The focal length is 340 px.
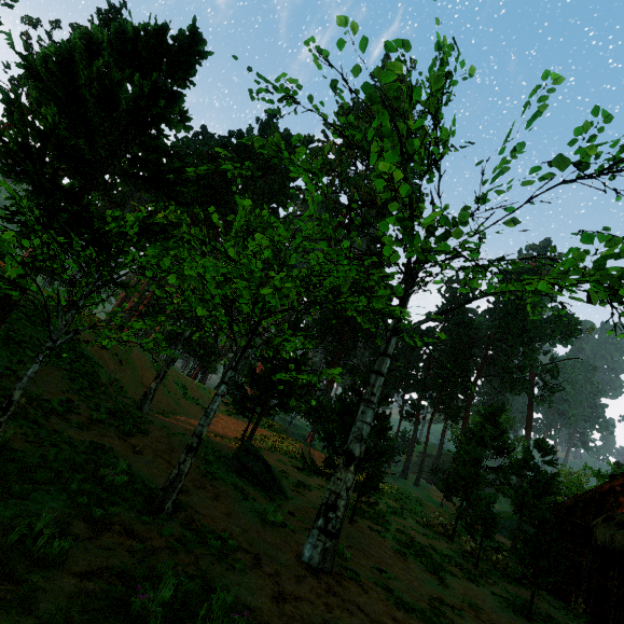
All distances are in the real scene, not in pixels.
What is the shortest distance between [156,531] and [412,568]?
10600 millimetres

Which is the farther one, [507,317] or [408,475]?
[507,317]

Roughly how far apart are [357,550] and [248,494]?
4.58m

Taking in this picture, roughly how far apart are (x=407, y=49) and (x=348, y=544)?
1426 cm

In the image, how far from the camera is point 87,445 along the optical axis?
8.56 m

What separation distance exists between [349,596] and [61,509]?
18.6 ft

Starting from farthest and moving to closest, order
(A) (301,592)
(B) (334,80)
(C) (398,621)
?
(B) (334,80) > (C) (398,621) > (A) (301,592)

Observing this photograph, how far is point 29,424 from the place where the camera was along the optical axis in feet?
28.0

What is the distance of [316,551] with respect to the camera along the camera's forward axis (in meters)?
7.68

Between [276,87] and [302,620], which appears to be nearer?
[302,620]

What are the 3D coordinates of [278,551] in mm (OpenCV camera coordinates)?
(-745, 5371, 7663)

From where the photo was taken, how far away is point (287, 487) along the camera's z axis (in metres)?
16.7

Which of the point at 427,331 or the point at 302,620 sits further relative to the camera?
the point at 427,331

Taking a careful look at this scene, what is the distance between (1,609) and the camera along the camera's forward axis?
3384 mm

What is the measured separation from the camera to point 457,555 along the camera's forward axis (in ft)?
59.1

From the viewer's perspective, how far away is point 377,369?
30.3 ft

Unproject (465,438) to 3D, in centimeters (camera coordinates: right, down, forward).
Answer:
(1517, 1249, 3391)

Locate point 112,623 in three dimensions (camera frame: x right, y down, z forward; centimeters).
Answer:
(-222, 347, 379)

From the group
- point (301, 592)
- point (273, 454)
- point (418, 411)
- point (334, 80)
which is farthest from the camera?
point (418, 411)

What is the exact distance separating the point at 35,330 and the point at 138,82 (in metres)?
11.0

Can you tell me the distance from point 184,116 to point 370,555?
17.9 m

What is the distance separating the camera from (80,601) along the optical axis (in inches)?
152

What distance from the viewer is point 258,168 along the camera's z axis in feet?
146
